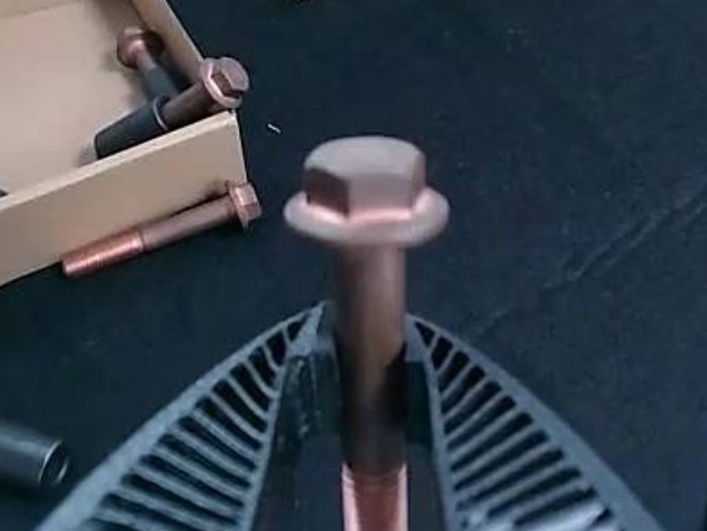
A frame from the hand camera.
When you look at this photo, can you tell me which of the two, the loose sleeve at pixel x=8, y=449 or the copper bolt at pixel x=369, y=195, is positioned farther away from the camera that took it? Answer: the loose sleeve
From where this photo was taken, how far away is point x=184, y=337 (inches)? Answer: Estimated at 11.9 inches.
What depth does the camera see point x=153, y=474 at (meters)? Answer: About 0.095 meters from the camera.
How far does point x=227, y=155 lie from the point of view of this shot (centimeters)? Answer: Around 31.8 centimeters.
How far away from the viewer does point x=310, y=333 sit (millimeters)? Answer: Maybe 121 millimeters.
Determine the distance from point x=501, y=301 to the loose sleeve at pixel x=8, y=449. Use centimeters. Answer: Looks like 17.2 centimeters.
